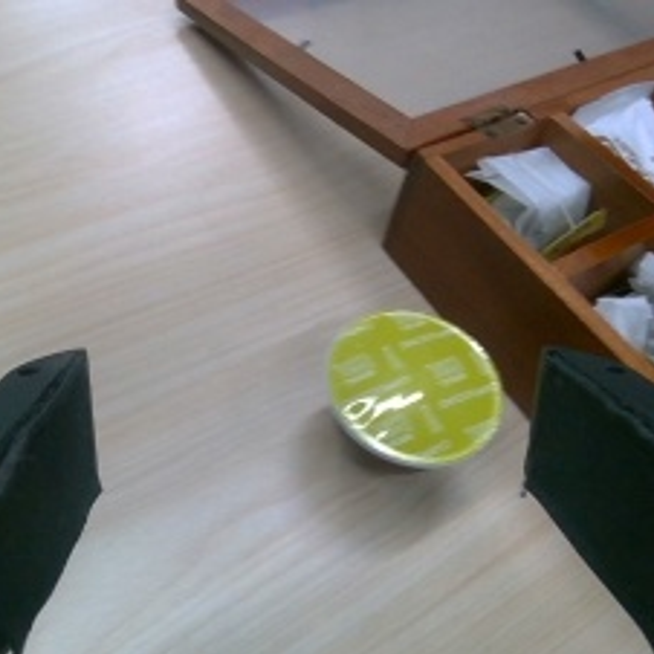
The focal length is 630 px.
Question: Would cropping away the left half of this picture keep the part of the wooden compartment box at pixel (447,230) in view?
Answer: yes

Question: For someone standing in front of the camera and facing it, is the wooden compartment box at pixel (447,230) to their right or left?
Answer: left

